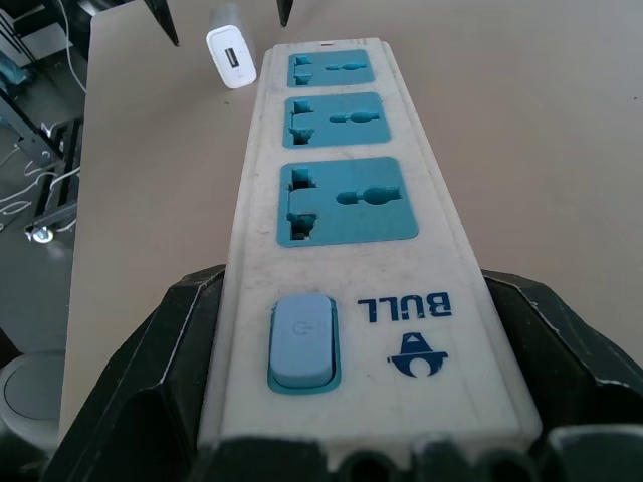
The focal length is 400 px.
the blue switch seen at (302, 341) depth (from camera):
6.8 centimetres
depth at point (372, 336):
7.1 centimetres
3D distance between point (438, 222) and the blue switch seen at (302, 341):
4.3 centimetres
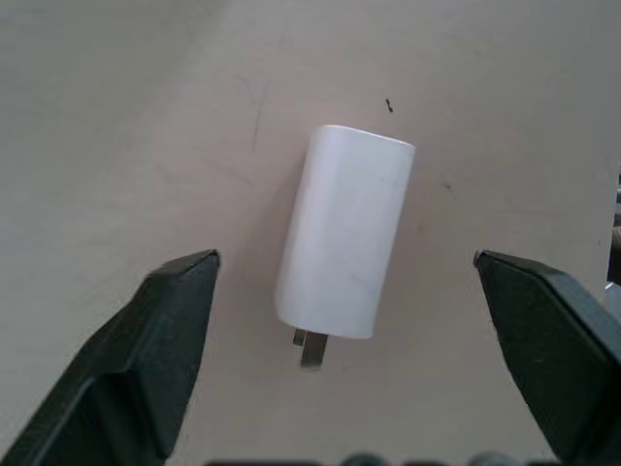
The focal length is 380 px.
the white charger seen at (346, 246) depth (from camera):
11.2 centimetres
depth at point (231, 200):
12.1 centimetres
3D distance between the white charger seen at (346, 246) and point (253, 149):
4.2 centimetres
